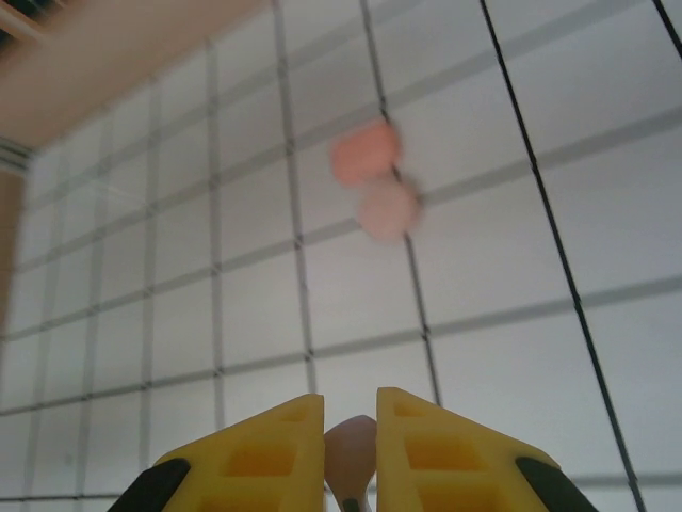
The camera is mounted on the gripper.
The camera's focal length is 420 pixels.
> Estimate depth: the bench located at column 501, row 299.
Estimated at 0.283 metres.
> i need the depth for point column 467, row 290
That's 0.296 metres.
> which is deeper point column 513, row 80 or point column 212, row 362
Farther: point column 212, row 362
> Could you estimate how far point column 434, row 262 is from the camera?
Roughly 0.313 metres.
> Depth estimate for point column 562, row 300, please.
0.265 metres or so.
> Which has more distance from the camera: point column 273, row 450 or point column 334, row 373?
Point column 334, row 373 is the farther one.
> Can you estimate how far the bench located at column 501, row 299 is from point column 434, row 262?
Just about 0.055 metres.
